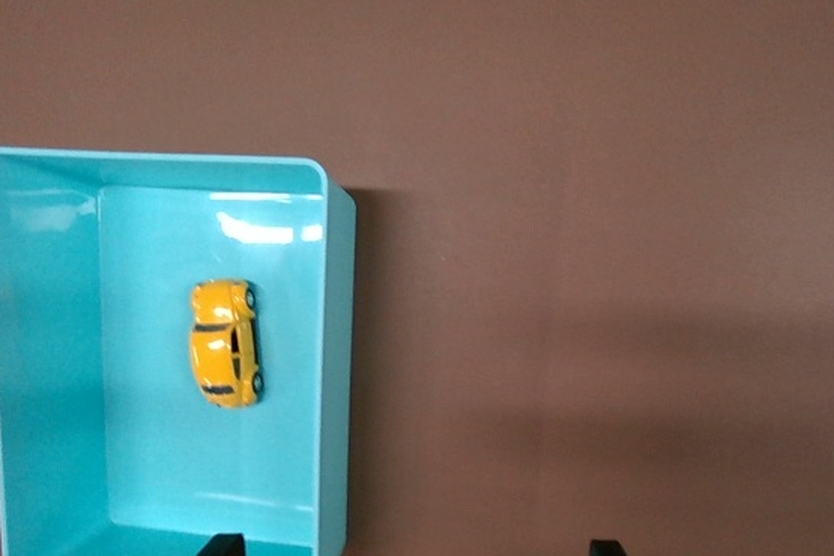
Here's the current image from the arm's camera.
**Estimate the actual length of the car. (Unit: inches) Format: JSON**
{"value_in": 4.0}

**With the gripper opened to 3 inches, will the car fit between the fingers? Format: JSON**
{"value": true}

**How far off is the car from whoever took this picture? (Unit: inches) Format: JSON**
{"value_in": 17.8}

